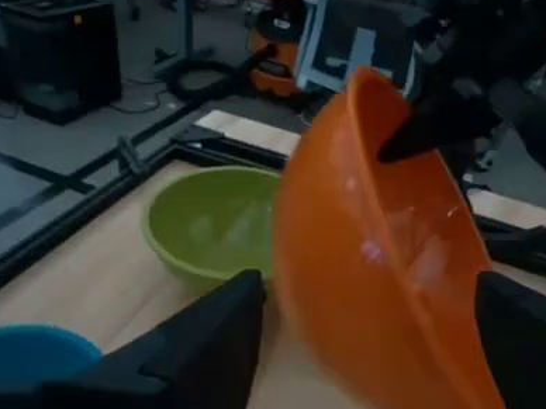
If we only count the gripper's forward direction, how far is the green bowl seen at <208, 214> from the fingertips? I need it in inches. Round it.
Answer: ~16 in
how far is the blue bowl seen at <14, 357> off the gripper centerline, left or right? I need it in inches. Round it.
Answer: left: 10 in
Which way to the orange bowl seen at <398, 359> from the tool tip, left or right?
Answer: right
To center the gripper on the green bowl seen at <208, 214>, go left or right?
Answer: left
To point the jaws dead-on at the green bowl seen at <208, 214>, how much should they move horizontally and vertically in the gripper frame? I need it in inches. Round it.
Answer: left: 6 in, down: 5 in
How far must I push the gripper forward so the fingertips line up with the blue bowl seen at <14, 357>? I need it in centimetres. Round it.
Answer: ~18 cm
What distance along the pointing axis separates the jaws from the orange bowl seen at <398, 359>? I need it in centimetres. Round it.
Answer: ~5 cm
